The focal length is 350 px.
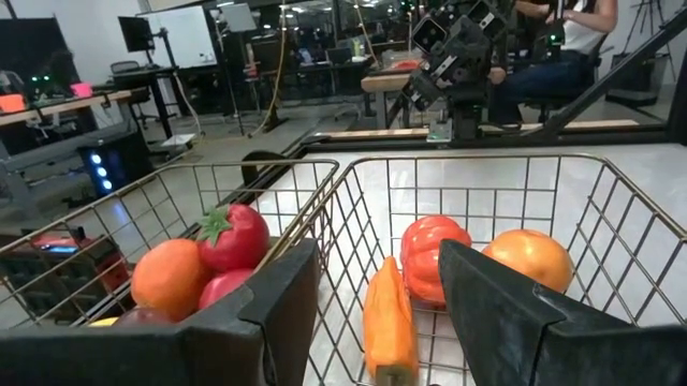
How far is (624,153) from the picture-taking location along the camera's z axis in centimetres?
60.8

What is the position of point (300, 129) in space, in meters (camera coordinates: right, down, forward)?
(-0.589, -0.844, 4.358)

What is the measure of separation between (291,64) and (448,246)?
16.025 ft

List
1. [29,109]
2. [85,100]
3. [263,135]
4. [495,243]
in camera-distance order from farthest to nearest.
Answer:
[263,135] > [85,100] > [29,109] > [495,243]

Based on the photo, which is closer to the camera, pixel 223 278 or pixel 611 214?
pixel 223 278

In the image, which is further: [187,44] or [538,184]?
[187,44]

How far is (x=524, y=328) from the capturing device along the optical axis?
62 millimetres

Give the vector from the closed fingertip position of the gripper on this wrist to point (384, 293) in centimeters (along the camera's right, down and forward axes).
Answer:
(2.0, 5.8, 16.8)

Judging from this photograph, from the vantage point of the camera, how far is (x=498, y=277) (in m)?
0.077

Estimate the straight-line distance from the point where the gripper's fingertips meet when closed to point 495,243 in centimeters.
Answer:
22.6

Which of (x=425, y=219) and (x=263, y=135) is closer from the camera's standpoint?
(x=425, y=219)

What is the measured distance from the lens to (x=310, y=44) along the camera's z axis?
4.540 meters

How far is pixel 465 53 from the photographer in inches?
19.66

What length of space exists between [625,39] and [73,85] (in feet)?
18.982

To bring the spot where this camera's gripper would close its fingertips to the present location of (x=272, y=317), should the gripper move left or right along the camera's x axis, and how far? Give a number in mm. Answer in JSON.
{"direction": "left", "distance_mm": 24}

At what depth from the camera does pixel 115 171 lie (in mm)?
3076

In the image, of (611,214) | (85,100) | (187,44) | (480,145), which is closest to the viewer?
(611,214)

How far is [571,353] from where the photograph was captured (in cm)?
5.1

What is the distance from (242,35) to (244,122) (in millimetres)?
1176

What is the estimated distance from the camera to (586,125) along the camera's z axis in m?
0.719

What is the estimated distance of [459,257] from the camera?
8.9 cm

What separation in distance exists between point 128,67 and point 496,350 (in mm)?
4990

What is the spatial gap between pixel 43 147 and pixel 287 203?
3232 mm

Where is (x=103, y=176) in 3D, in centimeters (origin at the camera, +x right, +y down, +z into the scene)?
(-216.1, -17.9, 305.9)

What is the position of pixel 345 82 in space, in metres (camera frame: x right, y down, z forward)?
(-0.027, -1.554, 4.714)

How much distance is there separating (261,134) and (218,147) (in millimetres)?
564

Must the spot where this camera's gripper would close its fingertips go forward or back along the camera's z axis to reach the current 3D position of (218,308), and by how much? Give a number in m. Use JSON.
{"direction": "back", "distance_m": 0.045}
